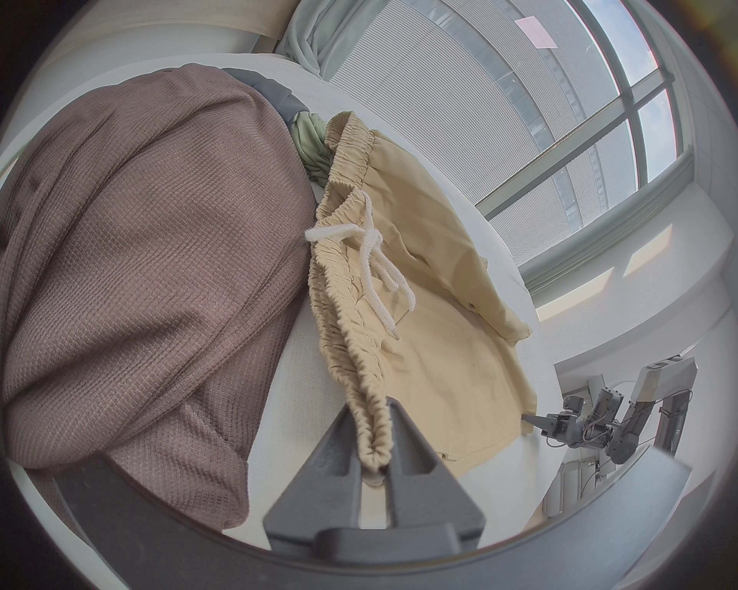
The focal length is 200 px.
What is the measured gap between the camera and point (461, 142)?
960 millimetres

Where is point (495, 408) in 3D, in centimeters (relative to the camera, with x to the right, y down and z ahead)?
(17.7, 15.9, 22.6)

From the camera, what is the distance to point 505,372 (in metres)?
0.295

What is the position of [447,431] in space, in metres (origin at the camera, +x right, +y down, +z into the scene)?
(0.074, 0.129, 0.158)

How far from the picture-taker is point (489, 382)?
0.242 m

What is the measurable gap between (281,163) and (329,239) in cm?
8.3

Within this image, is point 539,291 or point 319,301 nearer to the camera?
point 319,301

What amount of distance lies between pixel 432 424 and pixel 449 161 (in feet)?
4.625

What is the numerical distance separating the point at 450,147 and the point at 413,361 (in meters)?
1.346

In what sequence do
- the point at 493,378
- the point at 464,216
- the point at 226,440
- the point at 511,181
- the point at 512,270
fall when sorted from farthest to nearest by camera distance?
1. the point at 511,181
2. the point at 512,270
3. the point at 464,216
4. the point at 493,378
5. the point at 226,440

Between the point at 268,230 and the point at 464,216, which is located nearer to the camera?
the point at 268,230

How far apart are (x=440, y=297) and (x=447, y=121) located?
123.3cm

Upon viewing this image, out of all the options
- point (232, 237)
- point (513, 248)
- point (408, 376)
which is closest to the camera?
point (232, 237)

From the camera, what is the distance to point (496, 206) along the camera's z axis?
1.182 m

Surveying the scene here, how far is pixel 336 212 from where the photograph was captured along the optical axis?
127 millimetres

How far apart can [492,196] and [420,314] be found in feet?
4.932

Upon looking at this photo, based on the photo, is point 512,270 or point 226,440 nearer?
point 226,440

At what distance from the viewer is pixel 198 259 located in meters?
0.077

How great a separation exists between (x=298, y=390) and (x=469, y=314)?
0.820 ft

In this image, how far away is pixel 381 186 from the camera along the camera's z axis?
15.0 cm

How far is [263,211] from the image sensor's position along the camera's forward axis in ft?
0.360

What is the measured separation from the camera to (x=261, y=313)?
9.7 cm

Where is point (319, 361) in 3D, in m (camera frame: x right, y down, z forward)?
(-0.033, 0.044, 0.127)
